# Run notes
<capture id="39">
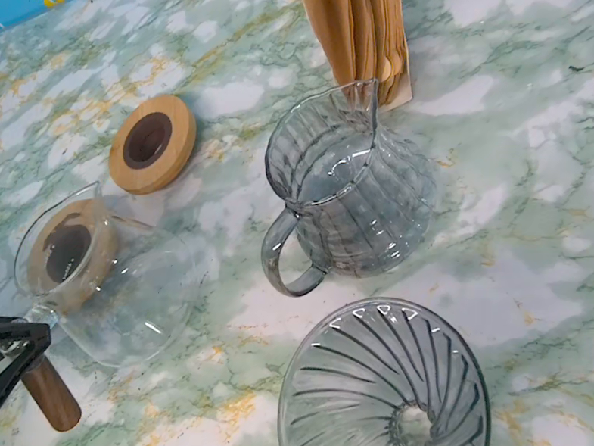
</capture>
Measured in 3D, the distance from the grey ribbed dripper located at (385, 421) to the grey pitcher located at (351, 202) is 0.127 meters.
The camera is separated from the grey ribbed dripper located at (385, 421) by 0.304 meters.
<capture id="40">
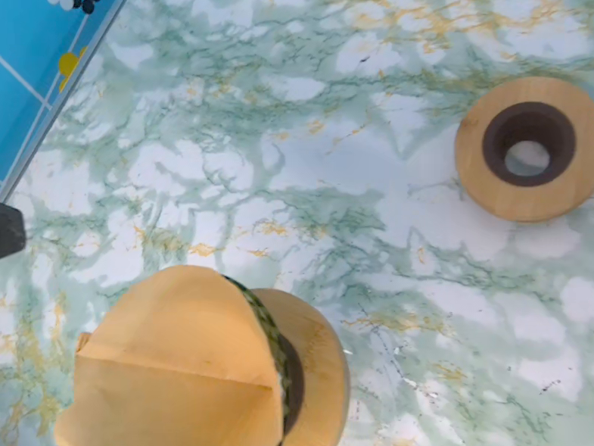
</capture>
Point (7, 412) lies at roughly 0.482 meters from the camera.
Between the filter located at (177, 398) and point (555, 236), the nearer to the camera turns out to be the filter located at (177, 398).
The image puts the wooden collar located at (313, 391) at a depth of 0.252 meters.
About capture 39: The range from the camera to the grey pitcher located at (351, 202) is 0.301 meters.
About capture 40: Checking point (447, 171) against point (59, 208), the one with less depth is point (447, 171).
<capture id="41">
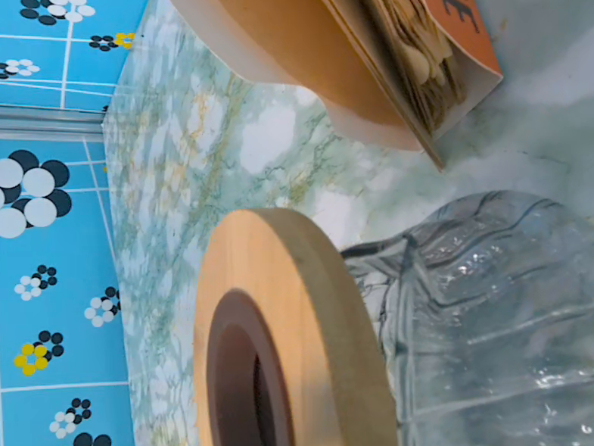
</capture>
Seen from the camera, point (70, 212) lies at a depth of 0.890 meters.
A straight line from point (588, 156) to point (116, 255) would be 0.763 meters long.
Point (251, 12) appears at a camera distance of 0.177 meters.
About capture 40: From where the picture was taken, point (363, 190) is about 0.410 meters away.
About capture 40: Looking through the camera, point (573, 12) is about 0.389 meters away.
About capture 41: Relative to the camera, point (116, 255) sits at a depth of 0.818 meters.
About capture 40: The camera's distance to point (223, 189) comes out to 0.465 meters.
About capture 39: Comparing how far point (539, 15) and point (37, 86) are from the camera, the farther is point (37, 86).
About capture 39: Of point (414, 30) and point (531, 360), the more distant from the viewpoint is point (414, 30).
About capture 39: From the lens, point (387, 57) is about 0.389 meters away.
